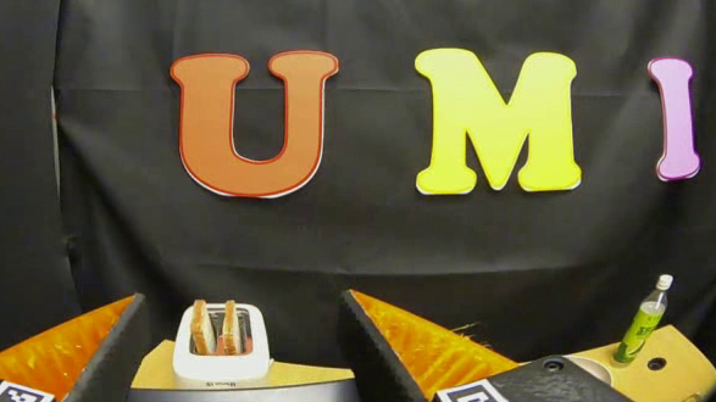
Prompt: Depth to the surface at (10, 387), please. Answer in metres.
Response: Somewhere near 0.059 m.

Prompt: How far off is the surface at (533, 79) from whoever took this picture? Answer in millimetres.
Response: About 687 mm.

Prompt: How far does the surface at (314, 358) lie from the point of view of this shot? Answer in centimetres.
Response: About 74.9 cm.

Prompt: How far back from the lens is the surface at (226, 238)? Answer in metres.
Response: The camera is 0.702 m from the surface at (226, 238).

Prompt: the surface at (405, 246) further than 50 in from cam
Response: No.

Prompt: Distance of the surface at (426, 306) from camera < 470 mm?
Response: No.

